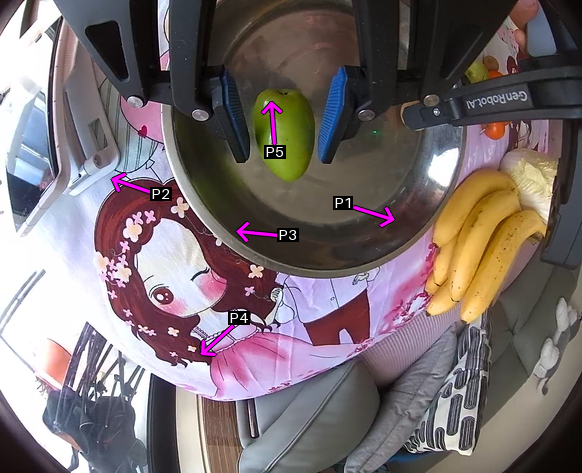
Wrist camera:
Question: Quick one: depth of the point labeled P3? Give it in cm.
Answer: 13.7 cm

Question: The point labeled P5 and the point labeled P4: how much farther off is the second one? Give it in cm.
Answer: 10.5 cm

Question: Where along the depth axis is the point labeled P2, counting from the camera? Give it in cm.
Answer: 12.4 cm

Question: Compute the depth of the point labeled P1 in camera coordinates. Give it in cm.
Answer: 18.2 cm

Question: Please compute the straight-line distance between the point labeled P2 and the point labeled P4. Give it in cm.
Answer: 19.5 cm

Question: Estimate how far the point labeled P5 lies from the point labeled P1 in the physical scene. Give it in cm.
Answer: 14.4 cm

